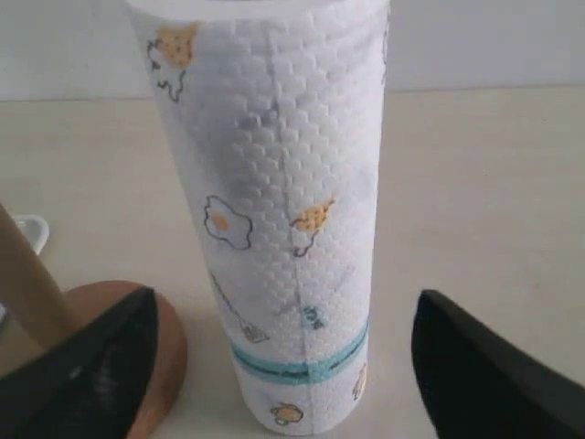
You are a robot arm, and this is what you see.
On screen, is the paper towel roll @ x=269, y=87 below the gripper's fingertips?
No.

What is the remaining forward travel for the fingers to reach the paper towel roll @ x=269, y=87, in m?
About 0.025 m.

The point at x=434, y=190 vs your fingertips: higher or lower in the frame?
Higher.

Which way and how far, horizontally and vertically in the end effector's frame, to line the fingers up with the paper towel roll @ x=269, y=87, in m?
Left: 0.005 m, then up: 0.058 m.

